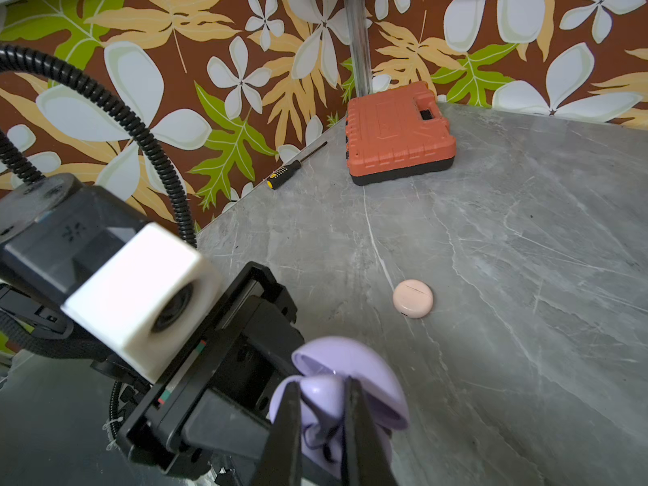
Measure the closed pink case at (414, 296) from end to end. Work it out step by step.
Actual size: about 4.8 cm
Endpoints: (403, 315), (423, 282)
Apparent size = sqrt((423 - 403)^2 + (315 - 282)^2) = 39 px
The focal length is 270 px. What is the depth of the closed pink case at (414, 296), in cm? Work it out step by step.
Depth = focal length * actual size / apparent size = 270 * 4.8 / 39 = 33.2 cm
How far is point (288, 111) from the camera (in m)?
0.71
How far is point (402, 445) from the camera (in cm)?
27.6
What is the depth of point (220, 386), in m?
0.13
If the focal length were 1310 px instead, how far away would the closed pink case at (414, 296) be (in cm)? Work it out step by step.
Depth = focal length * actual size / apparent size = 1310 * 4.8 / 39 = 161.2 cm
